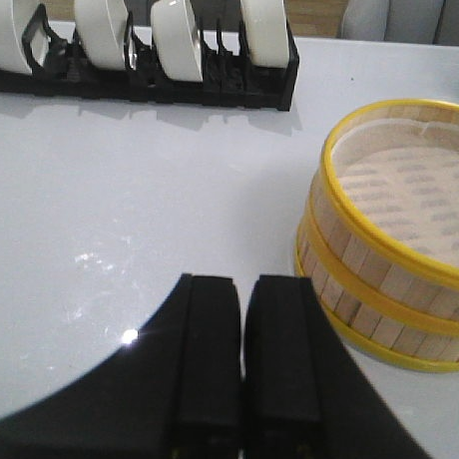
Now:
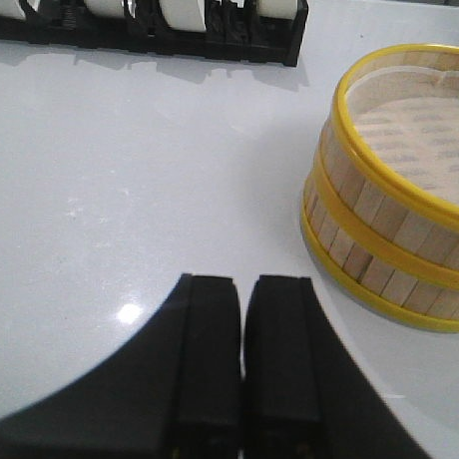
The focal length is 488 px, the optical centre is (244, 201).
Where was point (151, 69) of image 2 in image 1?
[151, 117]
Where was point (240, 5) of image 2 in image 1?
[236, 53]
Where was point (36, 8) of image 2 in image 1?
[41, 63]
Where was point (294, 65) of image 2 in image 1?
[288, 110]
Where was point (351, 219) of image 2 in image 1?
[340, 267]
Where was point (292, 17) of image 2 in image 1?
[285, 66]
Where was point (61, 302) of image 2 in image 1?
[66, 352]
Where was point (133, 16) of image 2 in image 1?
[133, 68]
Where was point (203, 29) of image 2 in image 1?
[200, 79]
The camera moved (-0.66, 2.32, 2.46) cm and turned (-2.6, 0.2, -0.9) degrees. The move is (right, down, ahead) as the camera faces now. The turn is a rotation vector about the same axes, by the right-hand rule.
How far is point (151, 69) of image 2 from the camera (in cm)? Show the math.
Match in image 1: (151, 117)
Lens distortion: small
With the camera's turn undone = (151, 117) rotated by (2.6, -0.2, 0.9) degrees = (150, 92)
Parallax in y = 92 - 69 = 23 px
Pixels from centre = 92 - 201 = -109 px
Depth = (focal length * move down - pixels from centre * move ahead) / parallax = (488 * 2.32 - (-109) * 2.46) / 23 = (1132.16 - (-268.14)) / 23 = 1400.3 / 23 = 60.9 cm
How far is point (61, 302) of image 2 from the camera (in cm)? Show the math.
Match in image 1: (66, 352)
Lens distortion: small
With the camera's turn undone = (66, 352) rotated by (2.6, -0.2, 0.9) degrees = (64, 325)
Parallax in y = 325 - 302 = 23 px
Pixels from centre = 325 - 201 = 124 px
Depth = (focal length * move down - pixels from centre * move ahead) / parallax = (488 * 2.32 - 124 * 2.46) / 23 = (1132.16 - 305.04) / 23 = 827.12 / 23 = 36.0 cm
